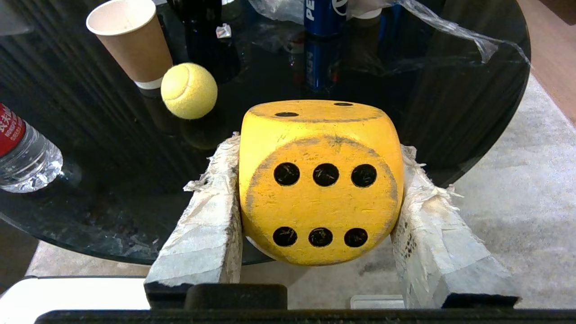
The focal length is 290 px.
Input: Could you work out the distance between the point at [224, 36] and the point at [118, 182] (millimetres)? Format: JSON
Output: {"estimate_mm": 277}
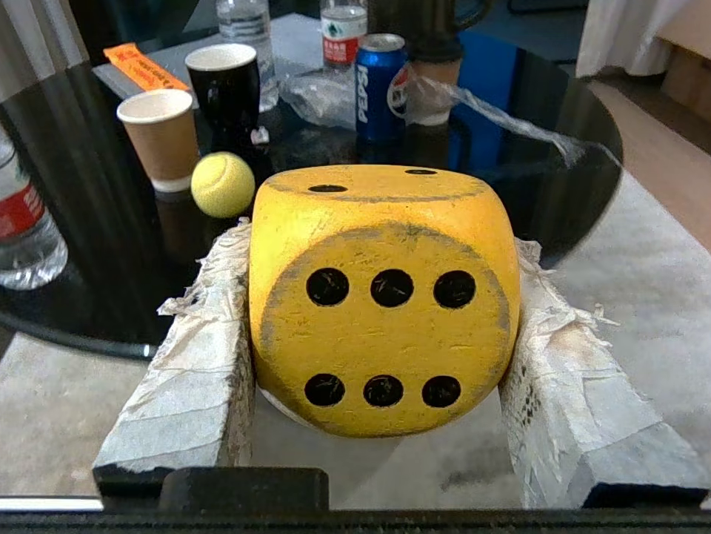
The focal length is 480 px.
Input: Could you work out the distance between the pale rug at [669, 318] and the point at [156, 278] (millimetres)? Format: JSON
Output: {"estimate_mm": 971}
